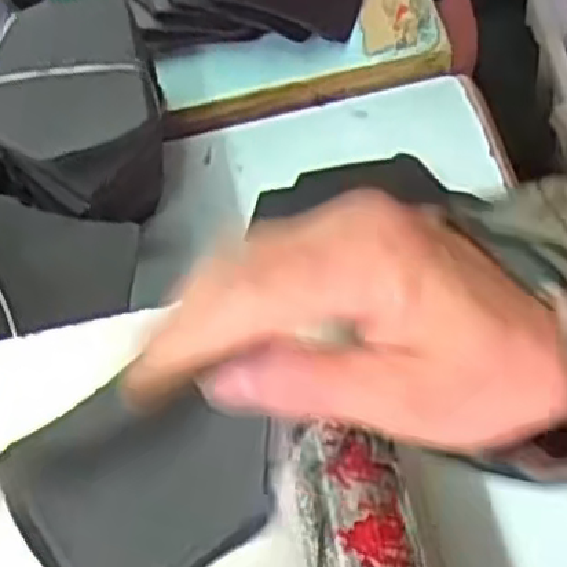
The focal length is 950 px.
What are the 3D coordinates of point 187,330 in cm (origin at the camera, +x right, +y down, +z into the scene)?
(-2.6, 1.3, 26.1)

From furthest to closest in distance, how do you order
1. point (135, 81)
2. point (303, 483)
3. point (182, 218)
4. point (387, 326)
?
point (182, 218)
point (135, 81)
point (303, 483)
point (387, 326)

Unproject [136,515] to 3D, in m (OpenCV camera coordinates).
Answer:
(-0.060, 0.094, 0.389)

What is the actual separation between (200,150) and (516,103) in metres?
0.941

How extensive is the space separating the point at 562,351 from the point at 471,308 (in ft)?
0.103

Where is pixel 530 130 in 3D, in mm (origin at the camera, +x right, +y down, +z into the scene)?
(396, -246, 1506)

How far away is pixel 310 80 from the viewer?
677mm

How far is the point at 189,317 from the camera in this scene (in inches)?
10.42

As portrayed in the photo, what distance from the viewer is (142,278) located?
620mm

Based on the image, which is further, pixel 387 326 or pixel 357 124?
pixel 357 124

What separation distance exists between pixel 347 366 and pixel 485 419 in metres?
0.042

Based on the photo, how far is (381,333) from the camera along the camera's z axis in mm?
259

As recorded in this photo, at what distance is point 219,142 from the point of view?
0.666 meters

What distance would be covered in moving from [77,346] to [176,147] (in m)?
0.267

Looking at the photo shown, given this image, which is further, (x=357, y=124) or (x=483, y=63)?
(x=483, y=63)

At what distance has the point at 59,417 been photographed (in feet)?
1.362

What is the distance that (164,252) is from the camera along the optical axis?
629 millimetres

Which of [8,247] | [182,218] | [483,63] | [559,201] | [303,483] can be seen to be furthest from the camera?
[483,63]

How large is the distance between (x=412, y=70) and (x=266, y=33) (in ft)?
0.353

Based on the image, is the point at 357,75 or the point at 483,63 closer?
the point at 357,75

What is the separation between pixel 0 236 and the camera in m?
0.514

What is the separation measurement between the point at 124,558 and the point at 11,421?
0.263 ft

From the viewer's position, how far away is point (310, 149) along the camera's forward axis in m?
0.644
